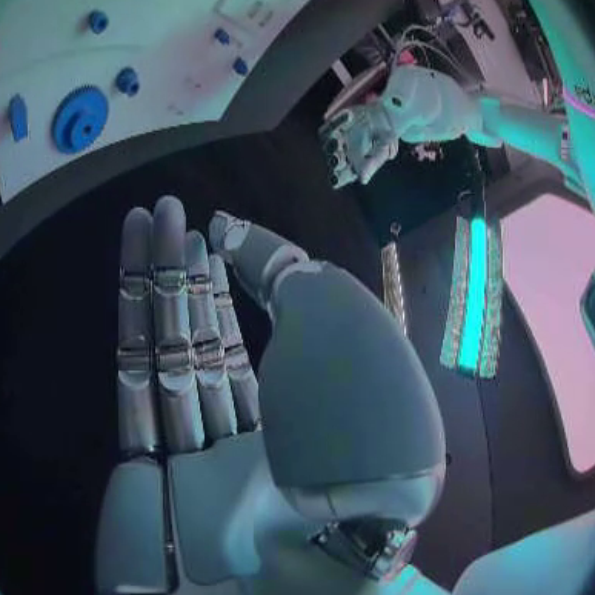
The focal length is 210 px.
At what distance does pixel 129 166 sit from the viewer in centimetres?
23.8

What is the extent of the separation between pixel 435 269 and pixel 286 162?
2.012m

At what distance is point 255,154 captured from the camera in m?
1.151

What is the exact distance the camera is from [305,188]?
5.027 feet

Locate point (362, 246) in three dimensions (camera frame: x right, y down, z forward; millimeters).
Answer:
(742, -464, 2316)

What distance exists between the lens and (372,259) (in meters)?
2.569

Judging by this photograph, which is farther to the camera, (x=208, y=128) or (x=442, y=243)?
(x=442, y=243)

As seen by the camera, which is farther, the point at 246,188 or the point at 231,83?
the point at 246,188

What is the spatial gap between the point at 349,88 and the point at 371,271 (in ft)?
5.055

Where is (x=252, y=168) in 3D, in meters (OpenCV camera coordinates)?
(-0.240, -0.592, 1.084)

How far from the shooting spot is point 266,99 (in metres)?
0.462

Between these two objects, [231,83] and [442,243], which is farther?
[442,243]

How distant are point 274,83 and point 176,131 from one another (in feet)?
0.918

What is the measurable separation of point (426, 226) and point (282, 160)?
2.393 meters

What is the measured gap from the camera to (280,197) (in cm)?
122.4

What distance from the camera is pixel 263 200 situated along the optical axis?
1.083 metres

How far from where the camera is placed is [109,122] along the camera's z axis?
0.456ft

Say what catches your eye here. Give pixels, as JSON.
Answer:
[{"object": "gear", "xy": [80, 116]}]
